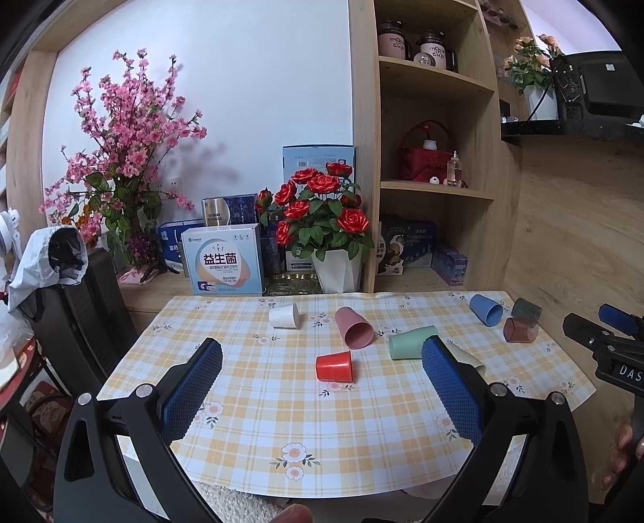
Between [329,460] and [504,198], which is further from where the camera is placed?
[504,198]

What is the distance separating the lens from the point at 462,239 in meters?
0.871

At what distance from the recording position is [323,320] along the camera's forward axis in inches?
26.00

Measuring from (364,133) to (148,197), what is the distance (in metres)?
0.910

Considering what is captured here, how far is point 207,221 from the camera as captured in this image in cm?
85.7

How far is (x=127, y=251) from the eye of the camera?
34.73 inches

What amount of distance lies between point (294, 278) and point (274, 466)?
2.391ft

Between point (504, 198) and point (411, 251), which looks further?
point (411, 251)

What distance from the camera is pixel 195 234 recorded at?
0.762m

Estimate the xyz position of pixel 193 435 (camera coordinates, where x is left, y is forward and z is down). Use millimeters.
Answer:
(219, 314, 292)

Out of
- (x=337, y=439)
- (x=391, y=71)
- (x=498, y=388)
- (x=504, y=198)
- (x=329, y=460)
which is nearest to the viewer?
(x=498, y=388)

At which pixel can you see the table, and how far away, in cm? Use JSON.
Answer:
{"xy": [362, 439], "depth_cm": 33.2}

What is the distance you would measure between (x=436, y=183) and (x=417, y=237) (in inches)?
10.61

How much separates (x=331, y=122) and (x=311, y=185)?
49.2 centimetres

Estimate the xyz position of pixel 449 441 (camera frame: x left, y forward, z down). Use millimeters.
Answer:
(-220, 299, 296)

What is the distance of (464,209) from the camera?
0.834 metres

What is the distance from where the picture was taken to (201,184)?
3.190 feet

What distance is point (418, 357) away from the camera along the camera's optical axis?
1.618 feet
